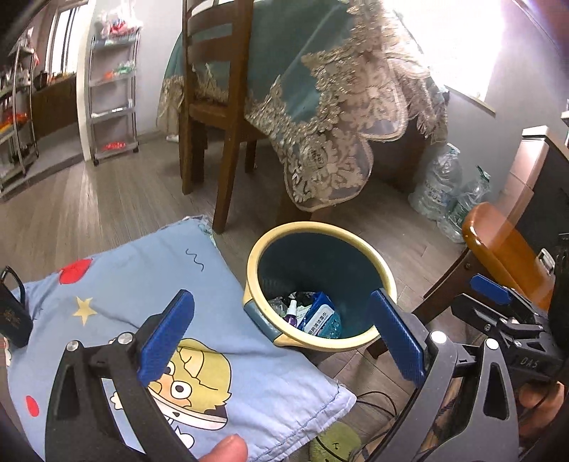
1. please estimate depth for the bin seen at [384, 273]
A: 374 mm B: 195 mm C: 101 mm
A
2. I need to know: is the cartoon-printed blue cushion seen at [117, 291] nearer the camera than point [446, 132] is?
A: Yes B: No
A
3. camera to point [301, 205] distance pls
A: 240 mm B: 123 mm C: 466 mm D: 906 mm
C
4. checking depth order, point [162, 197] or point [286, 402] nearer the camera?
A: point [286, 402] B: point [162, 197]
A
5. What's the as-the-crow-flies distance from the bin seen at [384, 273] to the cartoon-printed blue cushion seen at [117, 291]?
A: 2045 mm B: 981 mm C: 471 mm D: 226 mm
C
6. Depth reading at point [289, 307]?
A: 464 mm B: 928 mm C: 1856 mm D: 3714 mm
A
